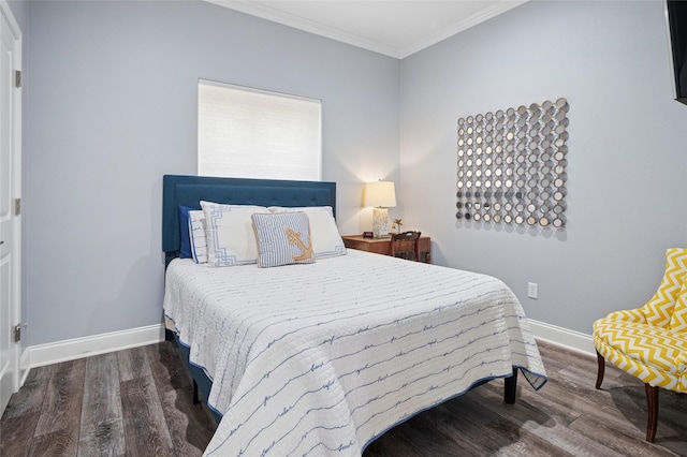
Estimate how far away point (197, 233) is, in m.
2.72
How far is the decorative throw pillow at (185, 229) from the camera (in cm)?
287.1
